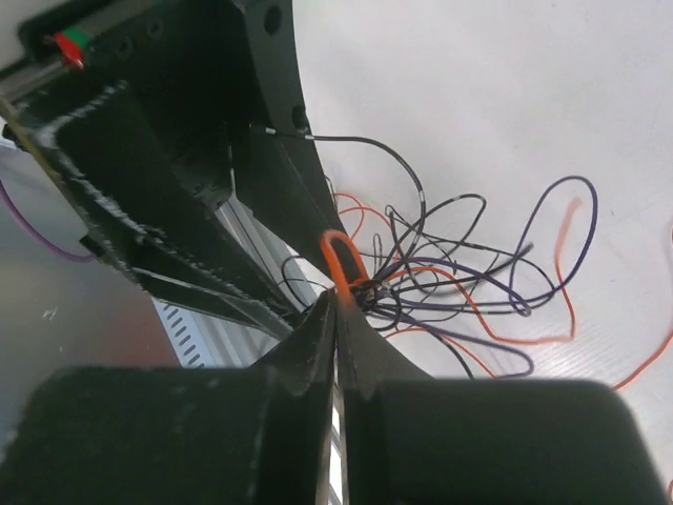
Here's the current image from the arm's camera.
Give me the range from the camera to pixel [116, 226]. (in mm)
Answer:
127 millimeters
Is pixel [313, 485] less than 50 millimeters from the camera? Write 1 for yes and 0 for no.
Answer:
0
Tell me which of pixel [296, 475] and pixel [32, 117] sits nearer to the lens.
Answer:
pixel [296, 475]
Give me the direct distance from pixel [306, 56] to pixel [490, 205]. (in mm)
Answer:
246 millimeters
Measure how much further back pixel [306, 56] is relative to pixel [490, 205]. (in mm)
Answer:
92 millimeters
